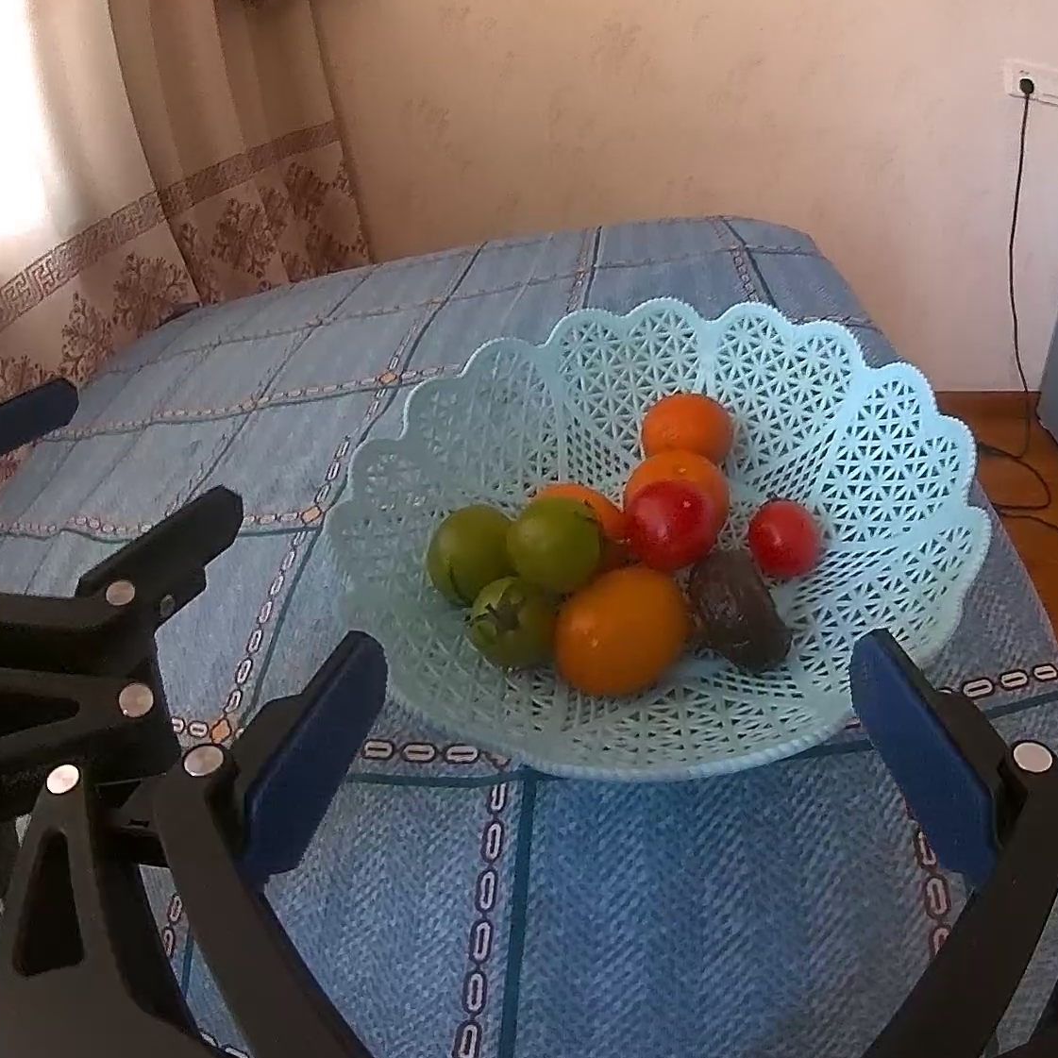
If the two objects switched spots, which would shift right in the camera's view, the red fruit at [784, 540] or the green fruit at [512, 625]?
The green fruit
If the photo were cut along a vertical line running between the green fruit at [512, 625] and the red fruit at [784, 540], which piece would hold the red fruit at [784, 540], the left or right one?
Right
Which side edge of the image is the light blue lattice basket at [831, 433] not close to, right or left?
Left
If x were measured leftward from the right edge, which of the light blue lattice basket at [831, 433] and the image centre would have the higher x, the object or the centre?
The centre
